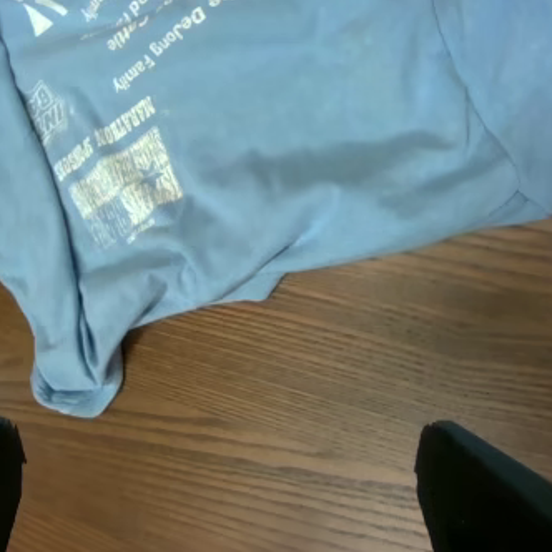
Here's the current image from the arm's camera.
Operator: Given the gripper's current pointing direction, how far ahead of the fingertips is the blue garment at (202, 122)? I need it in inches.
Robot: 10.3 in
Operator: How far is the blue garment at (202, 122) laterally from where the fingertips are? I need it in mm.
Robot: Left 12 mm
